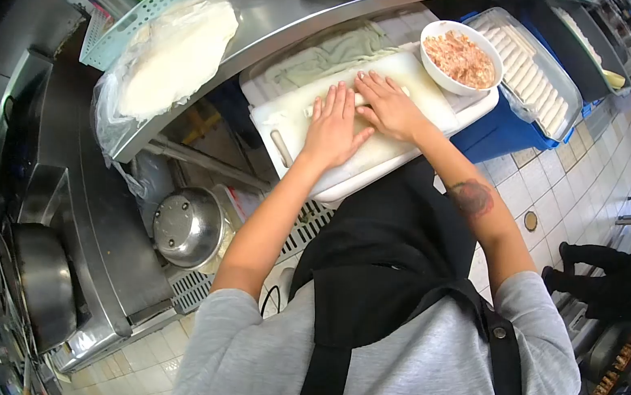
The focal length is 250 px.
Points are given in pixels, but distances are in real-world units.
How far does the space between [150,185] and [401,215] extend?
0.896 meters

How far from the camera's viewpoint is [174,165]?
1117mm

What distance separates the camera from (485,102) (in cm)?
45.0

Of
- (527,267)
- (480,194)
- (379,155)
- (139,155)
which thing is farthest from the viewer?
(139,155)

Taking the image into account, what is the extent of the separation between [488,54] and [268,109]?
0.499 meters

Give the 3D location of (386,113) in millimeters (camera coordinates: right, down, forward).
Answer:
(118, -146, 399)

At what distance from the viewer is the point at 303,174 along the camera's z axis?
0.373m

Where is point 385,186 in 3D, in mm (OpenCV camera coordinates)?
(162, -27, 564)

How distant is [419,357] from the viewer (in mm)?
156

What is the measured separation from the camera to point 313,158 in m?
0.378

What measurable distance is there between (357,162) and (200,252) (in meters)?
0.479

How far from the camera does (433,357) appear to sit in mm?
160

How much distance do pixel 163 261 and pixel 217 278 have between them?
848mm

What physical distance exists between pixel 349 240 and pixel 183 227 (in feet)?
1.424

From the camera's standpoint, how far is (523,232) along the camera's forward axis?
1046 millimetres

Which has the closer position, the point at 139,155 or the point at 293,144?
the point at 293,144

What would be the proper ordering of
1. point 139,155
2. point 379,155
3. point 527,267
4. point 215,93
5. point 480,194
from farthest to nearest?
point 215,93 > point 139,155 > point 379,155 > point 480,194 > point 527,267

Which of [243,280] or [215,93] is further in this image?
[215,93]

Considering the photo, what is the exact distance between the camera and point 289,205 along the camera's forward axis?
36.6 centimetres

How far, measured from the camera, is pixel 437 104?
432 mm

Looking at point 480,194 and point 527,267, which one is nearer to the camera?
point 527,267

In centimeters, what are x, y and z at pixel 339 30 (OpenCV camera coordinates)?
(4.8, -38.1, 47.4)

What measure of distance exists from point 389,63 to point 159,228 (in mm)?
705
